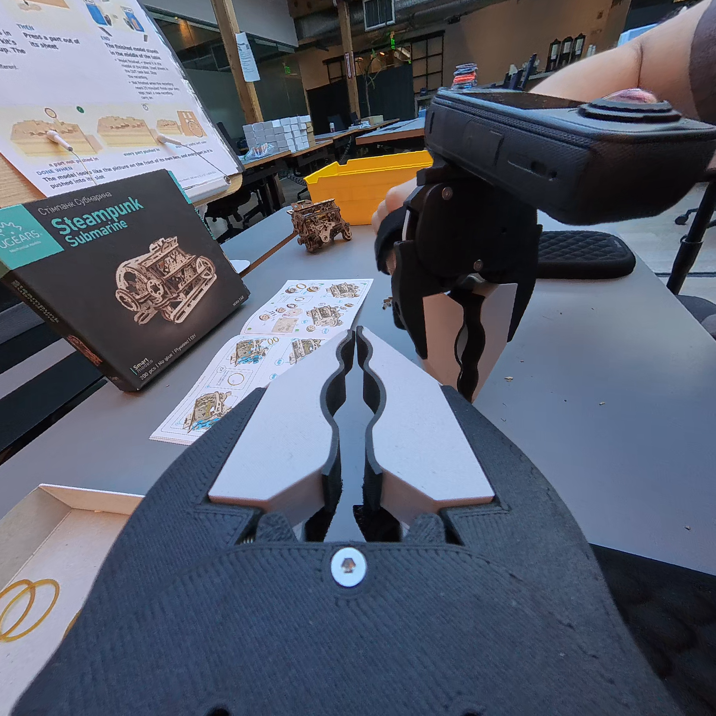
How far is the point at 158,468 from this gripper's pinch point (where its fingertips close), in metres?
0.207

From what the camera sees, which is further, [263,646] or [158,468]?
[158,468]

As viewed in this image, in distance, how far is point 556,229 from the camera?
1.641ft

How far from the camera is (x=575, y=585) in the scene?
0.168ft

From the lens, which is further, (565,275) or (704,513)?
(565,275)

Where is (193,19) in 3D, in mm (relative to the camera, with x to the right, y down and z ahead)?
(-2419, -4978, 4414)

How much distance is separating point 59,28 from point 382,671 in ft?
1.960

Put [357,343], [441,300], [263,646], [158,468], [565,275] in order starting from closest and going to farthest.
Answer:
1. [263,646]
2. [357,343]
3. [441,300]
4. [158,468]
5. [565,275]

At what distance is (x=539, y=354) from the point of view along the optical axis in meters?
0.281

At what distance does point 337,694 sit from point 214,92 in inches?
267.29

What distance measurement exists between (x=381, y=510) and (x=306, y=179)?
66.3 cm

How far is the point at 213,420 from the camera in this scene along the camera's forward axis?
269 mm

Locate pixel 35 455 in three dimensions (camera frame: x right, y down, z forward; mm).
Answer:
(-287, 87, 268)

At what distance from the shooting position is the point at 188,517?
6.1cm

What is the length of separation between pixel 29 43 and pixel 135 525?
20.49 inches

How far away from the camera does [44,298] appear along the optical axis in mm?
249

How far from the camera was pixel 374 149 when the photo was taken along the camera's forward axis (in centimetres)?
183.7

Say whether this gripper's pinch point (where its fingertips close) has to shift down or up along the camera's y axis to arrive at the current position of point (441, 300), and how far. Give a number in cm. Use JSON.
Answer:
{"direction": "up", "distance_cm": 2.0}

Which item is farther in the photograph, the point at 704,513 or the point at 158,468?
the point at 158,468

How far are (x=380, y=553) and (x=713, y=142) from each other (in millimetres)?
133

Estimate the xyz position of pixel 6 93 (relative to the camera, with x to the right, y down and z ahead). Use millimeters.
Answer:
(-338, -255, 289)

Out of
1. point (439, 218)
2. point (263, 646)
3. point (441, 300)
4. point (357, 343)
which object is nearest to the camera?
point (263, 646)

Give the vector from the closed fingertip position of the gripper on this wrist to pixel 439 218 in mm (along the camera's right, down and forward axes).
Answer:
(43, -58, 2)

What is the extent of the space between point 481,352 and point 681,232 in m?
2.967

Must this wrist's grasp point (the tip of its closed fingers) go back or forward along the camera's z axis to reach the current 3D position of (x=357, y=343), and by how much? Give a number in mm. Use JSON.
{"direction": "back", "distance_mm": 26}

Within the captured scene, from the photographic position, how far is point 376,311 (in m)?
0.379

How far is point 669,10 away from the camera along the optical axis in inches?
169.90
